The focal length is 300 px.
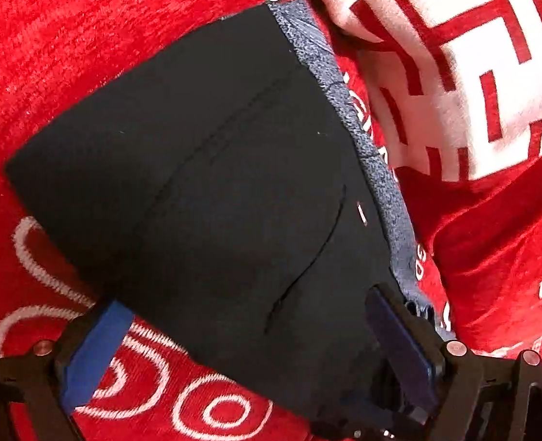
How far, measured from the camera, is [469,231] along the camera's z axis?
38.7cm

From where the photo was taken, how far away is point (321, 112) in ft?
0.531

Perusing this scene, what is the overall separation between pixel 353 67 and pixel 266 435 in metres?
0.333

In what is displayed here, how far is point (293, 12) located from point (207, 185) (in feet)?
0.405

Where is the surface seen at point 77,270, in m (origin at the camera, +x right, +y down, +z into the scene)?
(-0.075, 0.021, 0.098)

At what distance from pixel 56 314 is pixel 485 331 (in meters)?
0.793

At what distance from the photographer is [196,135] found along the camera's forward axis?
121mm

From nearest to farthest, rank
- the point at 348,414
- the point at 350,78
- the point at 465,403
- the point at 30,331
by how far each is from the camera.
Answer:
the point at 465,403, the point at 30,331, the point at 348,414, the point at 350,78

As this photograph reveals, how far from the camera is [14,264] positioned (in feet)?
0.262

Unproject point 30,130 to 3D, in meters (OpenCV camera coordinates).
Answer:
(-0.090, -0.033, 0.081)

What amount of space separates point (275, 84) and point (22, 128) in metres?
0.121

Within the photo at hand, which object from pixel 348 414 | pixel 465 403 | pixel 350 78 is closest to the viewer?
pixel 465 403

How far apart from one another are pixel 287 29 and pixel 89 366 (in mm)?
183

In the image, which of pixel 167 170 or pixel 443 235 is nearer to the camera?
pixel 167 170

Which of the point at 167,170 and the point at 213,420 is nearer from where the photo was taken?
the point at 167,170

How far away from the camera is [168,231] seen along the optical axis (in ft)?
0.381

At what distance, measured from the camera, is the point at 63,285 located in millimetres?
94

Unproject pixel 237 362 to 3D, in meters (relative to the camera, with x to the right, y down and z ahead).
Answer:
(-0.017, 0.077, 0.148)

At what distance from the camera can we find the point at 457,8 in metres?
0.173

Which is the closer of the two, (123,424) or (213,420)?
(123,424)

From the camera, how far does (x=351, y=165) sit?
188 millimetres

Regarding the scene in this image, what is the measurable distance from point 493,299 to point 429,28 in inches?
20.18

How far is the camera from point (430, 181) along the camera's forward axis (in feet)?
1.137
